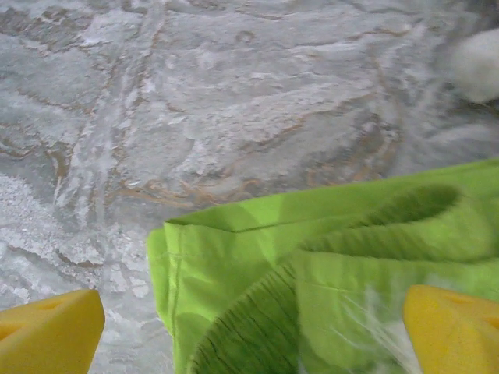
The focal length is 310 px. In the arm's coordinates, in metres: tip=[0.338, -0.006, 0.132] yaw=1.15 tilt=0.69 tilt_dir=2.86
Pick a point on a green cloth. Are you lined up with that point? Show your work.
Green cloth: pixel (312, 264)
Where the gripper would land, going straight down: (269, 284)
Gap right in the image ≈ 0.021 m
Gap up in the image ≈ 0.011 m
Image right, in the arm's axes = (cos(yaw), sin(yaw)) = (cos(1.15), sin(1.15)) = (0.408, 0.913)
Image up, in the arm's axes = (-sin(yaw), cos(yaw)) = (-0.913, 0.408)
Move = gap right × image right + gap up × image up = 0.021 × (0.408, 0.913) + 0.011 × (-0.913, 0.408) = (-0.001, 0.024) m
Goal = tip + move = (0.338, -0.006) + (-0.001, 0.024) = (0.337, 0.018) m
Distance to move = √((-0.001)² + 0.024²) = 0.024 m
Lined up (within 0.02 m)? 0.024 ≥ 0.02, so no
